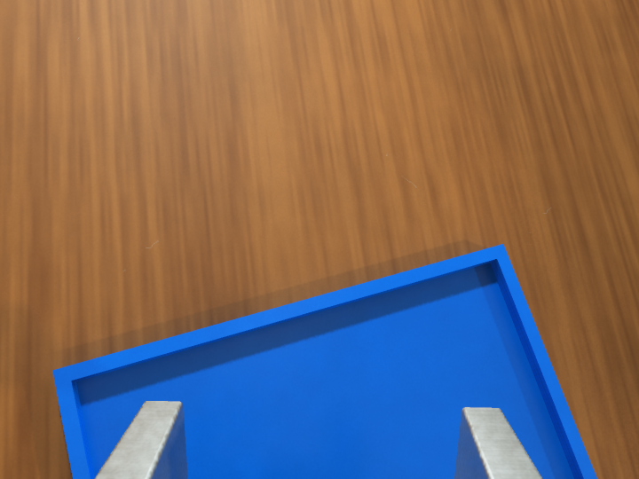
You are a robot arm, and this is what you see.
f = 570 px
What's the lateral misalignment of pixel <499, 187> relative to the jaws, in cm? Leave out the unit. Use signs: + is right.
8.1
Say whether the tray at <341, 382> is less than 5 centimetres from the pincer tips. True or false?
false
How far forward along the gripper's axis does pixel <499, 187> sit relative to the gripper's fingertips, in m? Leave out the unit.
0.143
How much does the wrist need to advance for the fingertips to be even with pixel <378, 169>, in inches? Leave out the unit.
5.4
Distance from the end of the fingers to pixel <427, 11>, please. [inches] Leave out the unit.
9.0
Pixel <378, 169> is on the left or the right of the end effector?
right
